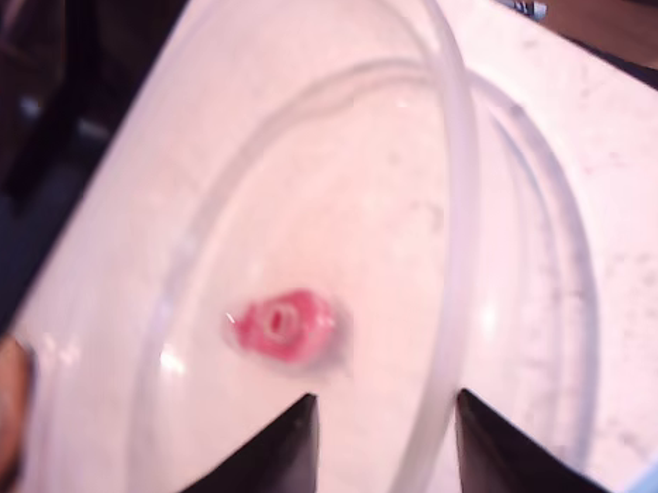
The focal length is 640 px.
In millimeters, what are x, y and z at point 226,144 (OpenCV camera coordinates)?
(-61, -61, 387)

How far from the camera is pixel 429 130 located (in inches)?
9.89

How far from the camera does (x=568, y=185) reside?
0.19m

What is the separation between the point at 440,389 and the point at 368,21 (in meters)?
0.18

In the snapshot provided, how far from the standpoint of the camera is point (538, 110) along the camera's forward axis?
211mm

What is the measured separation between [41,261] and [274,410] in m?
0.42

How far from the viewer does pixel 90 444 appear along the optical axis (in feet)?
1.37

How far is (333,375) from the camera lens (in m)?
0.25

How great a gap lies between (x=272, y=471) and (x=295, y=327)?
0.17m

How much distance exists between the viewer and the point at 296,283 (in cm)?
29.2

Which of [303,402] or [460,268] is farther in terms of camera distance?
[460,268]

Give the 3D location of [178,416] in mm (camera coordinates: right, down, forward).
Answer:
(-80, 90, 341)

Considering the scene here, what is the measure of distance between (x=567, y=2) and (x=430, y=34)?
1120 mm

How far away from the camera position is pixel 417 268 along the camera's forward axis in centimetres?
23.3

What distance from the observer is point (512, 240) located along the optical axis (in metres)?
0.20

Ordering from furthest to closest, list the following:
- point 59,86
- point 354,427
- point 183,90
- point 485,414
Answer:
point 59,86 → point 183,90 → point 354,427 → point 485,414

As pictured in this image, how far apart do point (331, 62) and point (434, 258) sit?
0.451ft

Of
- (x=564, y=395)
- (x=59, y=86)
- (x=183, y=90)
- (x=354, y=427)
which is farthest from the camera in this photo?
(x=59, y=86)

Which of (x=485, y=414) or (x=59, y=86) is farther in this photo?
(x=59, y=86)

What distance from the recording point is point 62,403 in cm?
47.3

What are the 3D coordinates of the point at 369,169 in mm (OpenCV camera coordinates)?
(18, -33, 273)

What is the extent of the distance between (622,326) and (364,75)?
175 millimetres

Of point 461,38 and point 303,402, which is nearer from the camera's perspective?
point 303,402
